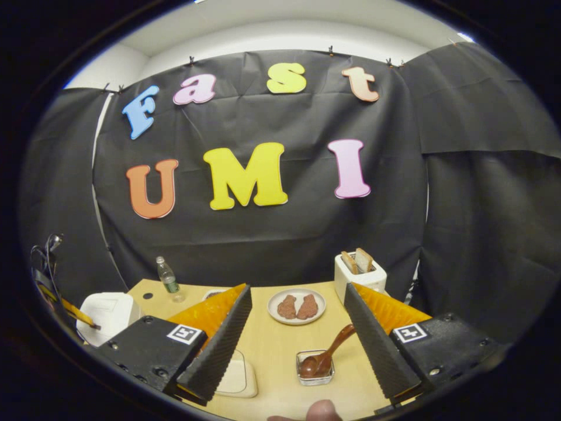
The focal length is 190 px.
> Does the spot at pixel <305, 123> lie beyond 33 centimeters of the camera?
yes
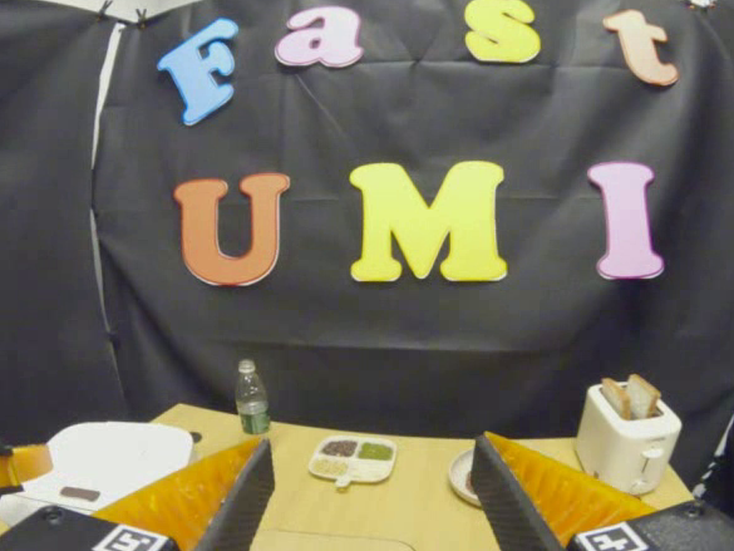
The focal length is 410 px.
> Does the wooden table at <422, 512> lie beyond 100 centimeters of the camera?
no
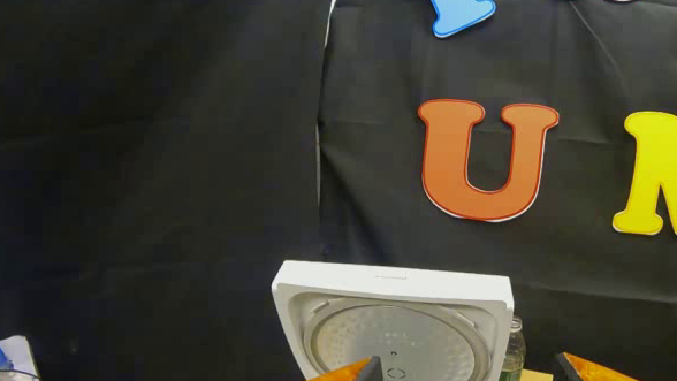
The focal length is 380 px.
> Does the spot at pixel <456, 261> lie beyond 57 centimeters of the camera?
yes
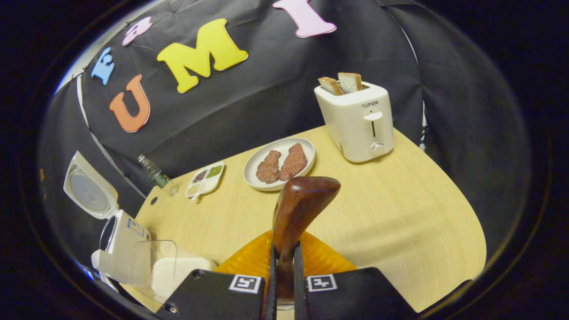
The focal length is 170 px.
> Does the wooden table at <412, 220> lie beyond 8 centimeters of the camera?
yes
